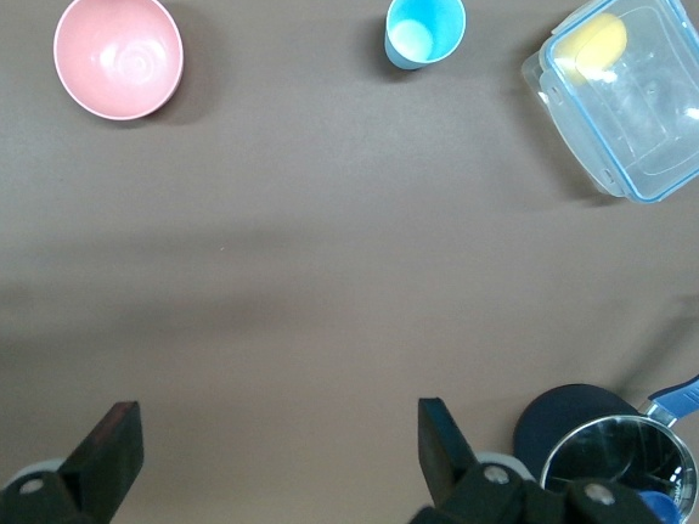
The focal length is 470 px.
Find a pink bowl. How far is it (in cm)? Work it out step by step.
Position in the image: (117, 40)
Edge pixels: (73, 97), (163, 7)
Apparent span = sqrt((163 - 73)^2 + (97 - 7)^2) = 127 px
Actual span ≈ 13.6 cm
Distance from the camera = focal length * actual span / apparent span = 470 * 13.6 / 127 = 50.3 cm
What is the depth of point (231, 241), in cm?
56.3
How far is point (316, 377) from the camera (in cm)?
58.5
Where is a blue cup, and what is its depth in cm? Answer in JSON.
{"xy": [427, 16], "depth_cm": 50.1}
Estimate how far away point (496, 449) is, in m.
0.596
